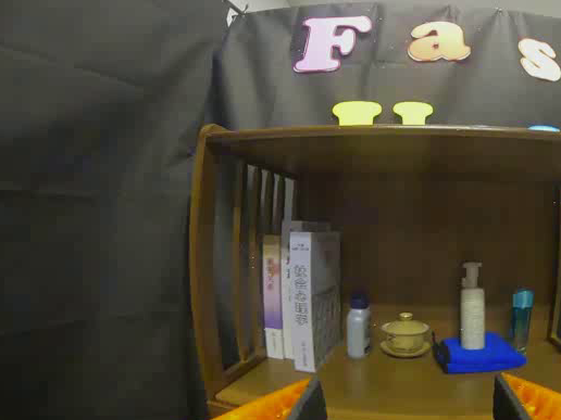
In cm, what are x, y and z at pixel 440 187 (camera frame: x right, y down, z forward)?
(30.3, -5.3, 63.1)

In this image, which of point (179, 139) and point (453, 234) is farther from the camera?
point (179, 139)

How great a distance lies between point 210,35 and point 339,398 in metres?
1.505

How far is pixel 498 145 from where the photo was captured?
0.330 metres

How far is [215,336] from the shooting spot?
1.423 ft

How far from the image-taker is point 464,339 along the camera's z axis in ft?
1.677

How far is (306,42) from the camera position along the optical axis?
133.1 centimetres

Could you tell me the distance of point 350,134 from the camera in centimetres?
36.7

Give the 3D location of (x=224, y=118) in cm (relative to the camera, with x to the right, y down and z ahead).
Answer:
(-21.8, -36.7, 123.9)

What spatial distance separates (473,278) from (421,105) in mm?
791

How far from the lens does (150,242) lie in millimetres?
1015

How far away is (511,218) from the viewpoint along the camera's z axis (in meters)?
0.569

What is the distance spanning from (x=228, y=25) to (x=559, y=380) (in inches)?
70.45

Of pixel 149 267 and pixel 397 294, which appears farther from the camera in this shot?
pixel 149 267

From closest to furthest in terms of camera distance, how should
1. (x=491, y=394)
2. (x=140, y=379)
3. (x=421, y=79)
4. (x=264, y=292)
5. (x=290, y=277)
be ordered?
(x=491, y=394) → (x=290, y=277) → (x=264, y=292) → (x=140, y=379) → (x=421, y=79)

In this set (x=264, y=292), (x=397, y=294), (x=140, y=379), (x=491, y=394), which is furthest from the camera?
(x=140, y=379)

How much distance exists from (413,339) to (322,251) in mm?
225

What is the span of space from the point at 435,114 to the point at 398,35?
469 mm

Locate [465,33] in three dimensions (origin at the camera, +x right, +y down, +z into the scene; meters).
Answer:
(0.653, -0.834, 1.110)

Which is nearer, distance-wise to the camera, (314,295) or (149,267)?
(314,295)

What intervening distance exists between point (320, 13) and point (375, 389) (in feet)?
5.282

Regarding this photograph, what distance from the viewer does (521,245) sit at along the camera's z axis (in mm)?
556

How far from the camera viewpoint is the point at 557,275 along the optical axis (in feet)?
1.653
